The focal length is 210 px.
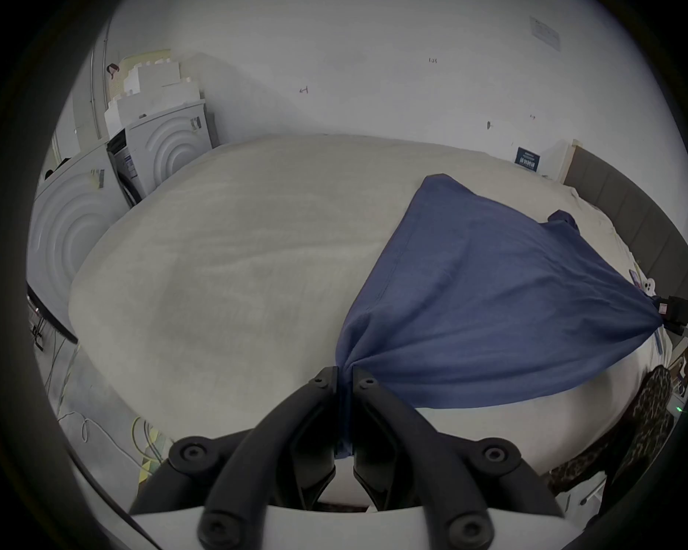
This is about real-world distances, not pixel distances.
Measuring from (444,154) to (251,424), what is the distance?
0.926 meters

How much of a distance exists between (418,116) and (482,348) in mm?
1119

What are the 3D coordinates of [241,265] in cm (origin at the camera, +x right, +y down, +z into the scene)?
(-13.5, -1.2, 25.6)

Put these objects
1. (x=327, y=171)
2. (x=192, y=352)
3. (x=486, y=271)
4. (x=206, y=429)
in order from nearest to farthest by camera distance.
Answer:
(x=206, y=429), (x=192, y=352), (x=486, y=271), (x=327, y=171)

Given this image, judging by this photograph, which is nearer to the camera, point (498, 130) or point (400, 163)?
point (400, 163)

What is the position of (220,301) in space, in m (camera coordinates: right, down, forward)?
(-0.146, 0.031, 0.219)

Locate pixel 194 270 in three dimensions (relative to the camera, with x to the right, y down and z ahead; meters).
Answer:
(-0.215, -0.007, 0.252)

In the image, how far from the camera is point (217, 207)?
0.371 m

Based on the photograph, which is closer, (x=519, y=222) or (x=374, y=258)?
(x=374, y=258)

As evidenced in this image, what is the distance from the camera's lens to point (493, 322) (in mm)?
187

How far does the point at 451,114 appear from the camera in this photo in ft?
2.517

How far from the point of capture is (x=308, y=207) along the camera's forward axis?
1.135 feet

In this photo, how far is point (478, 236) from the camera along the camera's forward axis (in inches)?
11.04

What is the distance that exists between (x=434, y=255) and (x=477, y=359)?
0.137 metres

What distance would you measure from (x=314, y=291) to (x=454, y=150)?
971 mm

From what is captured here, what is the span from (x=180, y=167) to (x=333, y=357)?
1209 mm

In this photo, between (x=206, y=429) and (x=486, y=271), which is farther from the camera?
(x=486, y=271)

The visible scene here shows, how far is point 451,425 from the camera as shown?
0.131m

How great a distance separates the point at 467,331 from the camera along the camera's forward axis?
18.0 cm

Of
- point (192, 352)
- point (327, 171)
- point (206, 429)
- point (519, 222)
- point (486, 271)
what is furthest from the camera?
point (327, 171)

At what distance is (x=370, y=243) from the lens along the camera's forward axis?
0.912 feet

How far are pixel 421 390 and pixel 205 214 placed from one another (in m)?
0.462

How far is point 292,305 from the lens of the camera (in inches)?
8.48
